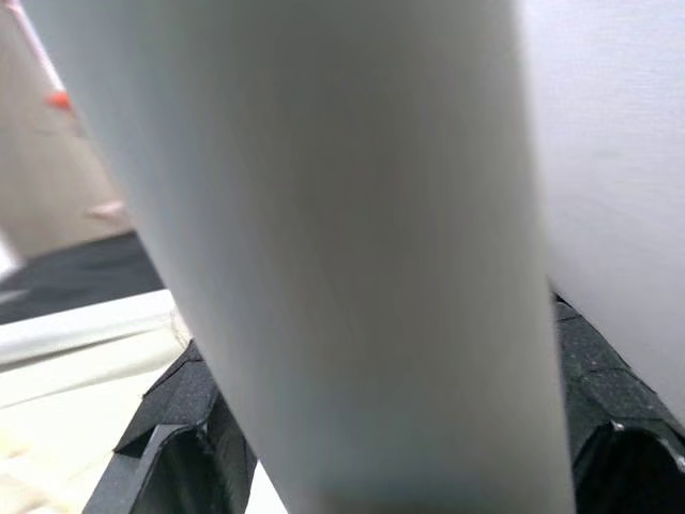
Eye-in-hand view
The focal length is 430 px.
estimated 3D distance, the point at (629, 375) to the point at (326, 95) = 2.4 inches
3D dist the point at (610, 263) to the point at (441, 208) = 12.3 inches
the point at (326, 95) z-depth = 1.6 inches
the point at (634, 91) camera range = 9.6 inches
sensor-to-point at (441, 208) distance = 1.8 inches
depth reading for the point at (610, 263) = 11.9 inches
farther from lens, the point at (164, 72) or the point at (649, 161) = the point at (649, 161)
